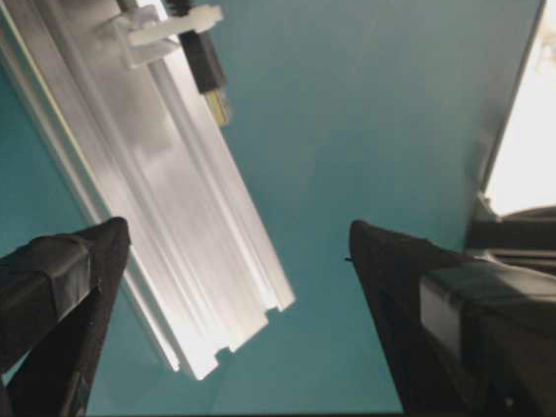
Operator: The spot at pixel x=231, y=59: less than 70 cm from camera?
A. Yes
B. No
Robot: A
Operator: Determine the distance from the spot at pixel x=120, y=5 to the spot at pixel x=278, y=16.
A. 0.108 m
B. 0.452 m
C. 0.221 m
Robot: A
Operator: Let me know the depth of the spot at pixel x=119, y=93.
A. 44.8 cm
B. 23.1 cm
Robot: B
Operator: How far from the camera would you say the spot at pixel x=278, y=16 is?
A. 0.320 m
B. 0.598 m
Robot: A
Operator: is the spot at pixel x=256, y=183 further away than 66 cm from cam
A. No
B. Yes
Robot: A
